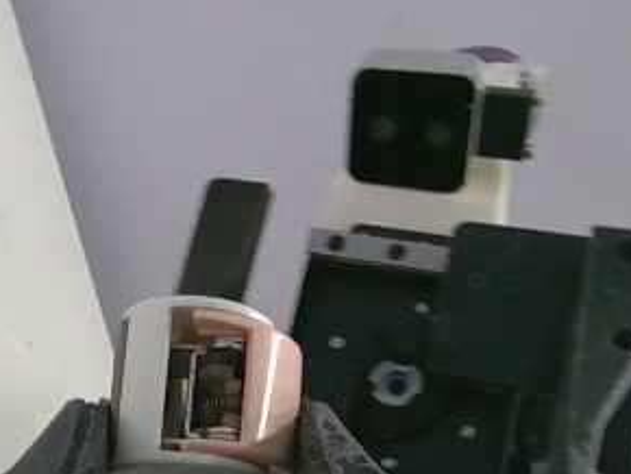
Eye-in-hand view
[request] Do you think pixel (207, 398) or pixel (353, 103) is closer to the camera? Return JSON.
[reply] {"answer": "pixel (207, 398)"}
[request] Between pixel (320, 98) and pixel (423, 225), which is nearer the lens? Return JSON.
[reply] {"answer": "pixel (423, 225)"}
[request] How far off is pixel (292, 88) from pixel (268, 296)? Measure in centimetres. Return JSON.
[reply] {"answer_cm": 19.4}
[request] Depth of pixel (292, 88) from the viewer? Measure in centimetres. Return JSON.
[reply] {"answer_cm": 80.4}
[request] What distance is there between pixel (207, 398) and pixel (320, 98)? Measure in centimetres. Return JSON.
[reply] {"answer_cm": 68.5}
